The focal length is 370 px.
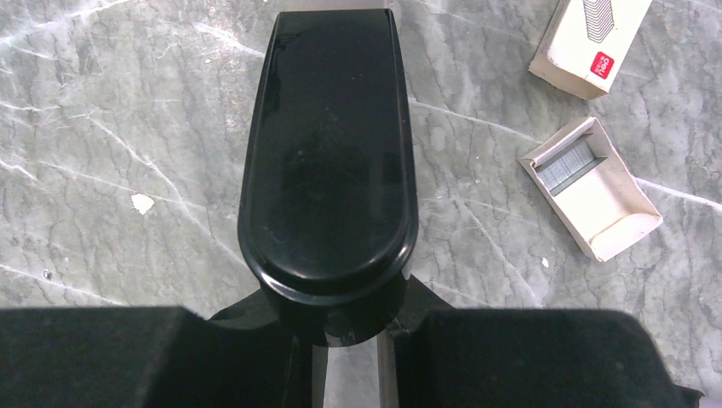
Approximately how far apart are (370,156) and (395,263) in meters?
0.019

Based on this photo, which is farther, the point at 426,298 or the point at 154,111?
the point at 154,111

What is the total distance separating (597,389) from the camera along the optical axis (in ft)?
0.096

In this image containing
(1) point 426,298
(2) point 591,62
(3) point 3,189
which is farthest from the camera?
(3) point 3,189

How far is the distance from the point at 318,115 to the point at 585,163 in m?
0.139

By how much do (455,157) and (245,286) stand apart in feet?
0.360

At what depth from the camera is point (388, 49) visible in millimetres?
72

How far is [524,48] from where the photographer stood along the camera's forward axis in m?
0.160

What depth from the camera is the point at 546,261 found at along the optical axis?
16.5 centimetres

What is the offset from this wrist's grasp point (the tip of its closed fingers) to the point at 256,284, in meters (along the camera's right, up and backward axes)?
(-0.044, -0.018, -0.016)

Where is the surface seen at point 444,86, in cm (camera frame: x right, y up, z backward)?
(3.4, 5.1, -16.1)

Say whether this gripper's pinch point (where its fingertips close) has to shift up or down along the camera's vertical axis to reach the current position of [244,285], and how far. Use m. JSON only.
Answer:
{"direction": "down", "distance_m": 0.019}

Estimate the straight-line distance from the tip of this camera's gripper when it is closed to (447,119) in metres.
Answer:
0.069

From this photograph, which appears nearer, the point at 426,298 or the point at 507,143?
the point at 426,298

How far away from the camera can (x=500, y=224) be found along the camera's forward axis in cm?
16.4

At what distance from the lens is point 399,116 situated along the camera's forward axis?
67 mm

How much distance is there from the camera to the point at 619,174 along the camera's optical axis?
6.08 inches

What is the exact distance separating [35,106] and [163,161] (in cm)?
6.1

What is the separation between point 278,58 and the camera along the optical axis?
7.0cm

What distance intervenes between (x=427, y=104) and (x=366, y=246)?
0.115m

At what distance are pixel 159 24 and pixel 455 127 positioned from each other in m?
0.136

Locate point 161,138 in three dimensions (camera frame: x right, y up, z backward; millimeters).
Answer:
(-91, 28, -161)

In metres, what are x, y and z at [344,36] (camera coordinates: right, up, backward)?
(-0.005, 0.033, -0.072)

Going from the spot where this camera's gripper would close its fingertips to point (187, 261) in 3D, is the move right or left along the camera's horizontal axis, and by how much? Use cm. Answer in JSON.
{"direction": "left", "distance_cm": 7.5}

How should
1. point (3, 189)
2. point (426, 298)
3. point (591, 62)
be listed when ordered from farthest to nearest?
1. point (3, 189)
2. point (591, 62)
3. point (426, 298)

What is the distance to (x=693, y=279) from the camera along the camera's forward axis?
0.166 meters

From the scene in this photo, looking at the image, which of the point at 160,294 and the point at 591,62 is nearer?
the point at 591,62
